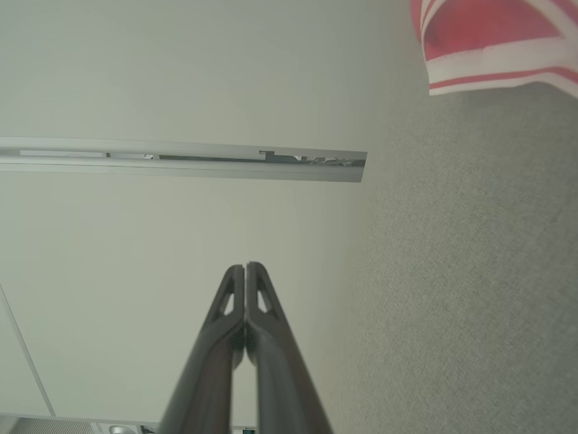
| the garment at pixel <472, 23> camera distance | 19 centimeters. |
| foreground pick, the spot at pixel <521, 404> vs the spot at pixel <202, 151> | The spot at pixel <521, 404>. |
| more distant: the spot at pixel <451, 28> or the spot at pixel <568, 278> | The spot at pixel <451, 28>. |
| the spot at pixel <76, 286> camera range | 82 centimeters. |
| closer one (the spot at pixel <98, 34>, the spot at pixel <510, 356>) | The spot at pixel <510, 356>. |
| dist the garment at pixel <472, 23> to the spot at pixel <568, 278> | 14 centimeters. |
| distance from the spot at pixel <510, 356> to the spot at pixel <202, 151> | 67 centimeters. |
| the spot at pixel <76, 286> / the spot at pixel <98, 34> distance | 66 centimeters. |
